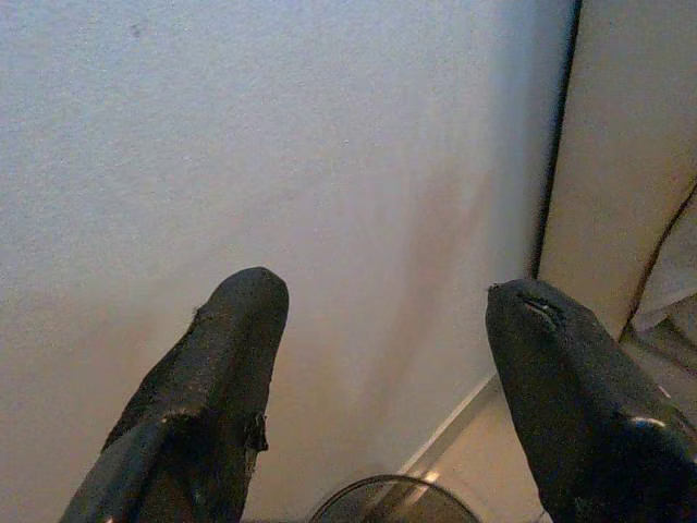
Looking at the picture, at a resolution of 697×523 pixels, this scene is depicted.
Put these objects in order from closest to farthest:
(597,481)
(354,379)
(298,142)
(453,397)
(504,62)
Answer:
(597,481) → (298,142) → (504,62) → (354,379) → (453,397)

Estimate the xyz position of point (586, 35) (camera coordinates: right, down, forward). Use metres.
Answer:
(0.225, -0.219, 0.425)

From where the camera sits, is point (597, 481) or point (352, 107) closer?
point (597, 481)

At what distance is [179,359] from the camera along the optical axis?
0.224 feet

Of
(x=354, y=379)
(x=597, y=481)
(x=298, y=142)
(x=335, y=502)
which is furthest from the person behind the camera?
(x=335, y=502)

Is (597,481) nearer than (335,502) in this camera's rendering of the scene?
Yes

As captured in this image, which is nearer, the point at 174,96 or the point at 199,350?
the point at 199,350

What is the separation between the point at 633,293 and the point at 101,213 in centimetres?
58.4

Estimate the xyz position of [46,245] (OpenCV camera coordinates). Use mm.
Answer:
(-159, -9, 230)

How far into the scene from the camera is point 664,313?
56.0cm

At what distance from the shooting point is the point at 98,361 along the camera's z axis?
11.01 inches

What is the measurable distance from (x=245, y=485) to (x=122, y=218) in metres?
0.214

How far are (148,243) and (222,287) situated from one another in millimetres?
199

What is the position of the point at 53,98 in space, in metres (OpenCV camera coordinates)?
(-0.137, -0.075, 0.203)

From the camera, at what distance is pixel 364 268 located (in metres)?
0.428

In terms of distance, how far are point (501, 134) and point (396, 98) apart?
0.174m

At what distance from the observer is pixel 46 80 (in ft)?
0.651

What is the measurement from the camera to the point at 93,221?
0.239 m

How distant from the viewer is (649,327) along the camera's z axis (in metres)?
0.586

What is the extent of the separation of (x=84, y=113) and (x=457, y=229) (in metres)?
0.387

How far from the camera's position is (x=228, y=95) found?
0.255 metres

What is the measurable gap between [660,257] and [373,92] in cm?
39.4

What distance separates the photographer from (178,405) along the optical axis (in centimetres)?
6.0
